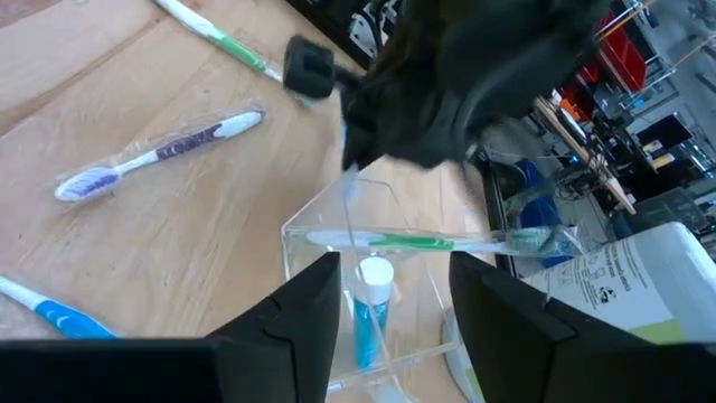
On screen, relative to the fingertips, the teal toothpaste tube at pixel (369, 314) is lower.
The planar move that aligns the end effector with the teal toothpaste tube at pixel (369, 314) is 0 centimeters to the left and 9 centimeters down.
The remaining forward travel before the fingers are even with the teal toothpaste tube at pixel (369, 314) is 9 centimeters.
